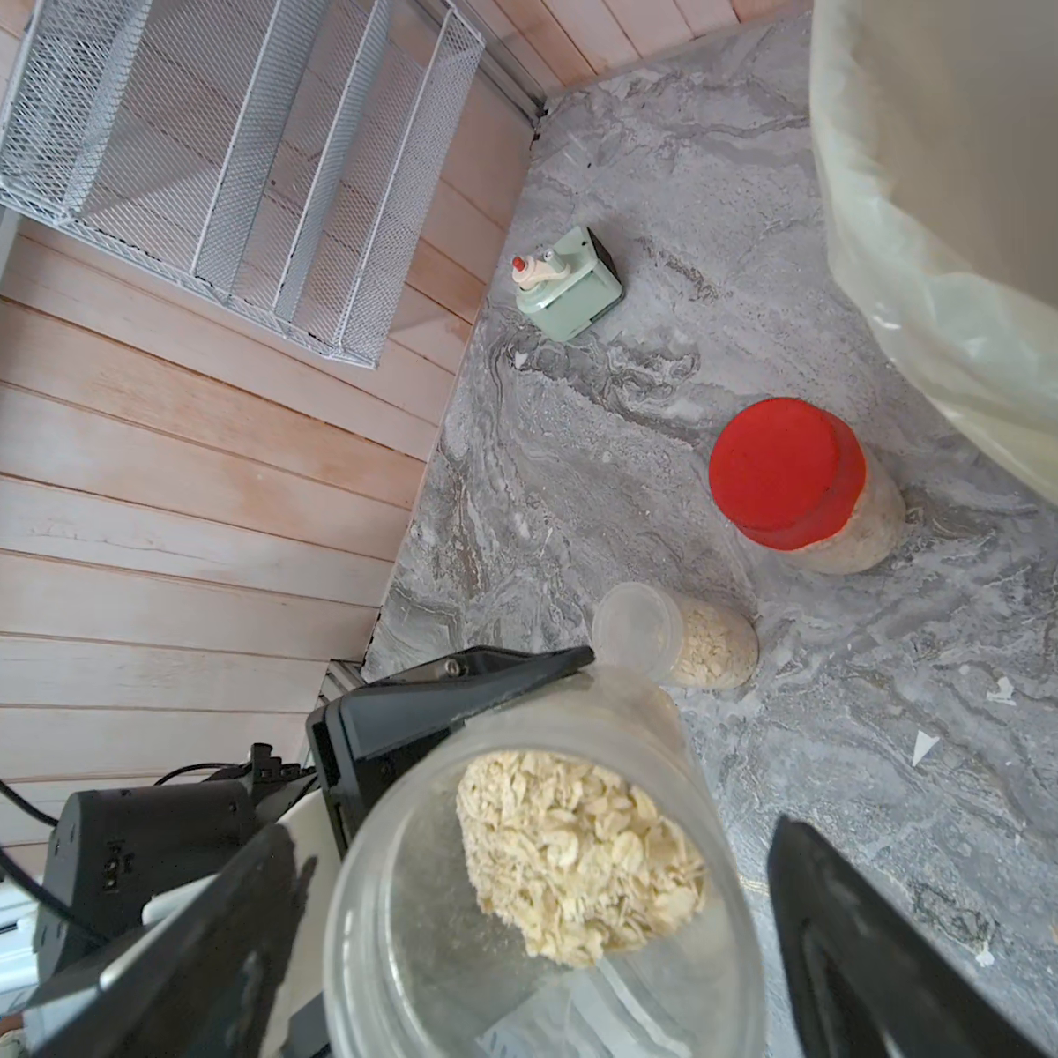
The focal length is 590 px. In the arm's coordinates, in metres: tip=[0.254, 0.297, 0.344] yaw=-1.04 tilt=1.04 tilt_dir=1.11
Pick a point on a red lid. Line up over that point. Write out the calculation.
Red lid: at (789, 468)
Going straight down, the gripper lands at: (958, 783)
Gap right in the image ≈ -0.020 m
Gap up in the image ≈ 0.134 m
Image right, in the arm's axes = (cos(yaw), sin(yaw)) = (cos(-1.04), sin(-1.04)) = (0.506, -0.862)
Image up, in the arm's axes = (-sin(yaw), cos(yaw)) = (0.862, 0.506)
Move = gap right · image right + gap up · image up = -0.020 · (0.506, -0.862) + 0.134 · (0.862, 0.506) = (0.105, 0.085) m
New position = tip + move = (0.254, 0.297) + (0.105, 0.085) = (0.359, 0.382) m
Length of the move = √(0.105² + 0.085²) = 0.135 m
Lined up before moving (within 0.02 m)? 0.135 ≥ 0.02, so no
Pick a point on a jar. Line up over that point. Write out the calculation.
Jar: at (666, 633)
Going straight down, the gripper lands at: (958, 783)
Gap right in the image ≈ -0.103 m
Gap up in the image ≈ 0.072 m
Image right, in the arm's axes = (cos(yaw), sin(yaw)) = (cos(-1.04), sin(-1.04)) = (0.506, -0.862)
Image up, in the arm's axes = (-sin(yaw), cos(yaw)) = (0.862, 0.506)
Move = gap right · image right + gap up · image up = -0.103 · (0.506, -0.862) + 0.072 · (0.862, 0.506) = (0.010, 0.125) m
New position = tip + move = (0.254, 0.297) + (0.010, 0.125) = (0.264, 0.422) m
Length of the move = √(0.010² + 0.125²) = 0.125 m
Lined up before moving (within 0.02 m)? 0.125 ≥ 0.02, so no
